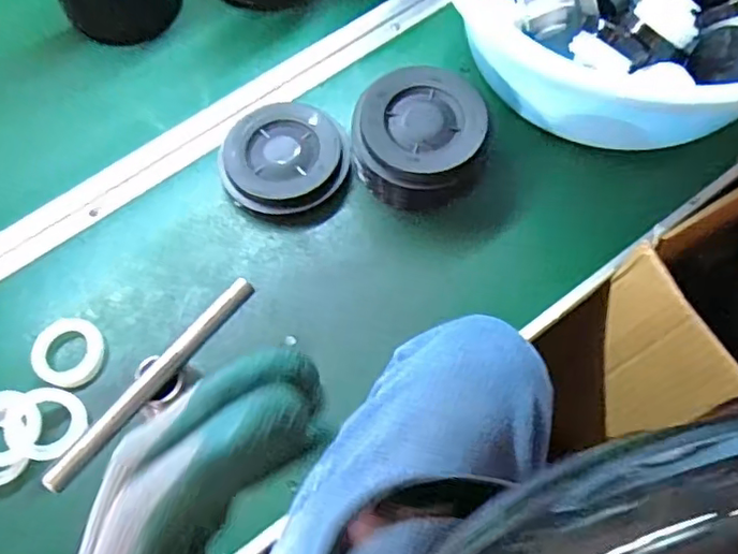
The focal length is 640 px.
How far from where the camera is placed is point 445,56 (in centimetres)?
67.8

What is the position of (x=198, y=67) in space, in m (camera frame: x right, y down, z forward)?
(-0.195, -0.240, 0.731)

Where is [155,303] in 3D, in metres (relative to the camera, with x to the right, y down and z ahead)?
(-0.190, 0.023, 0.562)

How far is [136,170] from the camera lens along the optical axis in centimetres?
62.2

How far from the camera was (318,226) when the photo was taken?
59.5cm

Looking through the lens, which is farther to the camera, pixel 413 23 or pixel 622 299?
pixel 413 23

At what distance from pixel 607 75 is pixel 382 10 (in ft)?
0.84

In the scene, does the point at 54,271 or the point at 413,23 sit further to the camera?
the point at 413,23

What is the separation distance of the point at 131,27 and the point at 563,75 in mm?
463

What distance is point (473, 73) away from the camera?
665mm

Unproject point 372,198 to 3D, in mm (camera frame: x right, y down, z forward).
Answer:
(3, -75, 611)

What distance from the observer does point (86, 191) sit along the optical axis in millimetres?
611

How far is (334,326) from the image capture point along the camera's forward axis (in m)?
0.59

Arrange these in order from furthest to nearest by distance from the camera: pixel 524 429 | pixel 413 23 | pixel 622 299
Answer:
pixel 413 23, pixel 622 299, pixel 524 429

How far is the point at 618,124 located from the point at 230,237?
0.37m

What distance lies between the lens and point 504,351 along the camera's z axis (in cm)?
40.1

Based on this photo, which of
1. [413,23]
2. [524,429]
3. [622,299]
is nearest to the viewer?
[524,429]

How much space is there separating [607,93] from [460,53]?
0.569 ft

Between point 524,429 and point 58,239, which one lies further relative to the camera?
point 58,239

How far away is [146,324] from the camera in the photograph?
21.91 inches

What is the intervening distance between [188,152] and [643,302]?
0.44 meters

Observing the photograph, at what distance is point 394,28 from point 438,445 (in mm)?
477

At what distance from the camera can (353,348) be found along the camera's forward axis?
1.964 feet
